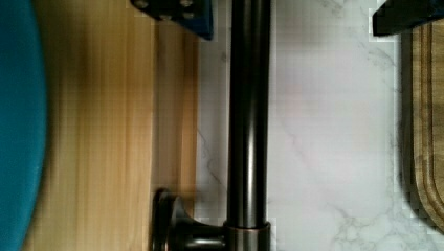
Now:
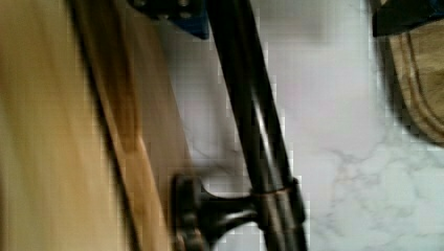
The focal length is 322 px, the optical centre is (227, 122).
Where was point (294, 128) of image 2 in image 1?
[307, 178]
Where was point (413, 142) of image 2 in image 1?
[414, 221]
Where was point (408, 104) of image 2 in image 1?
[418, 183]
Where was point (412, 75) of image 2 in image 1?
[426, 158]
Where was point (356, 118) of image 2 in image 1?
[366, 184]
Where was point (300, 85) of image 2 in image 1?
[321, 140]
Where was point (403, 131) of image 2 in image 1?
[408, 208]
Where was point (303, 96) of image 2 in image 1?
[322, 151]
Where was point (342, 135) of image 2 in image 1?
[350, 197]
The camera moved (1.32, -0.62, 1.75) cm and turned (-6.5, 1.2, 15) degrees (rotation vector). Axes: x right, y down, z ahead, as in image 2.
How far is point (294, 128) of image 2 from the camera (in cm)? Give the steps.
Same point in image 1: (307, 178)
Lens distortion: small
With the camera's turn undone = (307, 178) rotated by (6.5, -1.2, -15) degrees = (306, 120)
Shift in x = 306 - 294 = 12 px
Pixels from centre = 306 - 227 = 79 px
Depth = (focal length × move right - pixels from centre × move ahead) / shift = (322 × 1.32 - 79 × 1.75) / 12 = (425.04 - 138.25) / 12 = 286.79 / 12 = 23.9 cm
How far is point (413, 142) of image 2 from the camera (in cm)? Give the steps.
Same point in image 1: (414, 221)
Lens distortion: small
With the camera's turn undone = (414, 221) rotated by (6.5, -1.2, -15) degrees = (416, 133)
Shift in y = 133 - 142 = -9 px, too small to triangulate
Depth ≈ 24.2 cm
